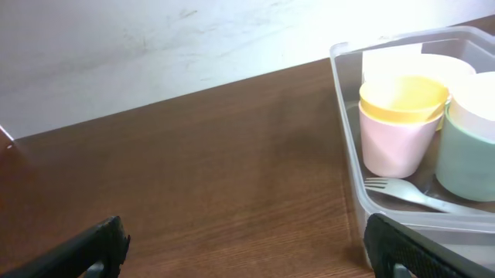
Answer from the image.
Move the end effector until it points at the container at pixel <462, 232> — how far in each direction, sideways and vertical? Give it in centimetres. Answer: Jog 12.7 cm to the right and 4.2 cm down.
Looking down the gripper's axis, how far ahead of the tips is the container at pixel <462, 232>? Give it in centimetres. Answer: Roughly 3.7 cm.
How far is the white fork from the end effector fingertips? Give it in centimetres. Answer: The fingertips are 23.5 cm from the white fork.
